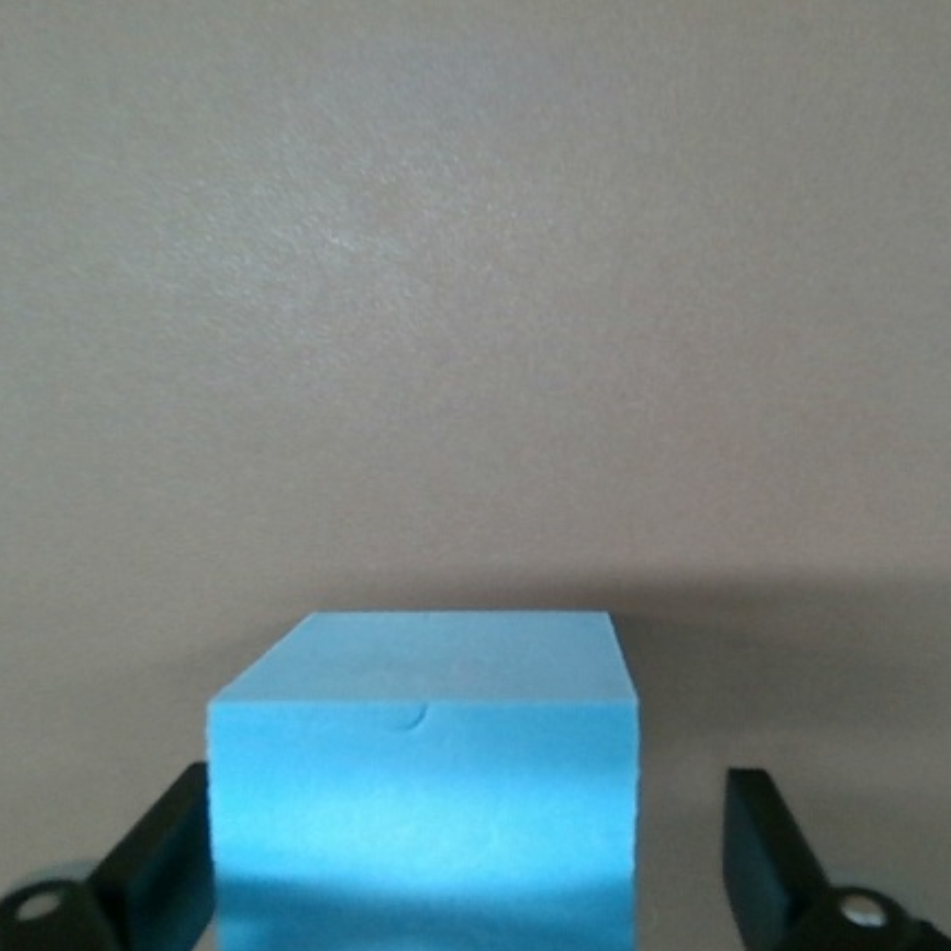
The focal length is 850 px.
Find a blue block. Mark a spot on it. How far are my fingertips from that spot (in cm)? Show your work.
Where the fingertips would meet: at (487, 787), depth ≈ 16.4 cm
Blue block: at (422, 772), depth ≈ 11.5 cm
Ahead = object depth − fingertip depth = 11.5 − 16.4 = -4.9 cm
Right of the fingertips ≈ -0.6 cm
Down from the fingertips ≈ -2.0 cm
Distance = √(ahead² + right² + down²) = √((-4.9)² + (-0.6)² + (-2.0)²) = 5.3 cm
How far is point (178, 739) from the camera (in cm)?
17.6
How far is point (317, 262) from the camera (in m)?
0.17
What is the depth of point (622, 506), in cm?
17.3
